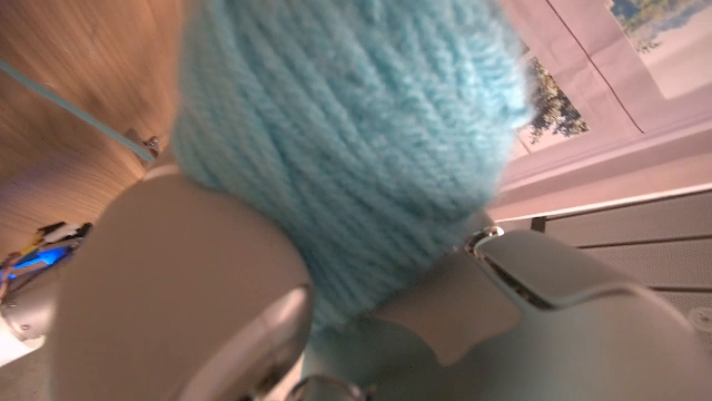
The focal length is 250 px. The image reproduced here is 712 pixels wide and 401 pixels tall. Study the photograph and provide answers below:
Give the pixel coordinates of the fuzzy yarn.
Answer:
[346, 145]

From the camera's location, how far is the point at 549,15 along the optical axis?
0.399 metres

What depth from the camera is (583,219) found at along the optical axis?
117.2 centimetres

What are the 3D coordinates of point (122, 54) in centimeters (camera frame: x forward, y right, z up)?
(30.5, -28.9, 18.0)

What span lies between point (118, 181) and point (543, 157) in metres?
0.857

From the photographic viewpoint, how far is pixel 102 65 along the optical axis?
29.1 cm

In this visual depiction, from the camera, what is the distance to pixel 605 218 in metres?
1.098

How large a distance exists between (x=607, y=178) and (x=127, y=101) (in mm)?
883

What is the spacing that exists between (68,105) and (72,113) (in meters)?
0.012

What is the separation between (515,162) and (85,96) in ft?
2.583

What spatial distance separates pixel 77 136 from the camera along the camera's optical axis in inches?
12.28

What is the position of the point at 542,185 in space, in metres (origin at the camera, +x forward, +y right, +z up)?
(0.621, 0.467, 0.063)

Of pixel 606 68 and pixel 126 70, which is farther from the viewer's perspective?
pixel 606 68

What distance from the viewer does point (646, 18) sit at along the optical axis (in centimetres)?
35.1

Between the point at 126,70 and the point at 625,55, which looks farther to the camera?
the point at 625,55

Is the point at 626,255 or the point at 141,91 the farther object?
the point at 626,255

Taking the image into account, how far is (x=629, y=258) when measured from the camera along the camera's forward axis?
963 mm

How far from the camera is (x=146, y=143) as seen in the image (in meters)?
0.439
